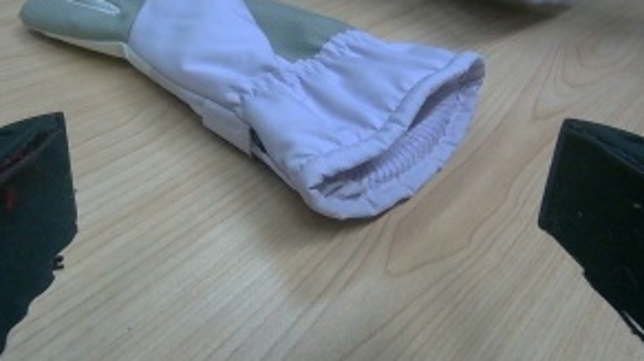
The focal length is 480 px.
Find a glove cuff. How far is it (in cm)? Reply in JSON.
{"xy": [358, 115], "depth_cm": 18.0}
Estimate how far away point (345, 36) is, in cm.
22.0
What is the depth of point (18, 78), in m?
0.24
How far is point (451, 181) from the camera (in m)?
0.19
